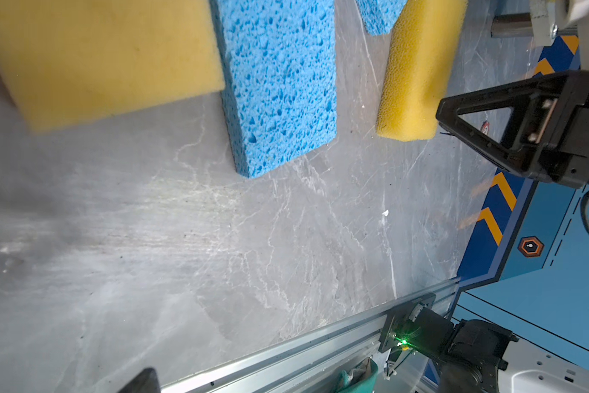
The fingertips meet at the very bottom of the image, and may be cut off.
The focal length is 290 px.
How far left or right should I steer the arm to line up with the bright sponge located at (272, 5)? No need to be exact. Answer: left 1 cm
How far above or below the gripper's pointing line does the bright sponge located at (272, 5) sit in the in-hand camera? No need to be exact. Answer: up 11 cm
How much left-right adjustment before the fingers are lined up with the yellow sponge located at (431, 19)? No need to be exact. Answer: right 10 cm
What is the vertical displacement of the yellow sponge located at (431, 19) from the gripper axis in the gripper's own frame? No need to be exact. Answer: up 12 cm
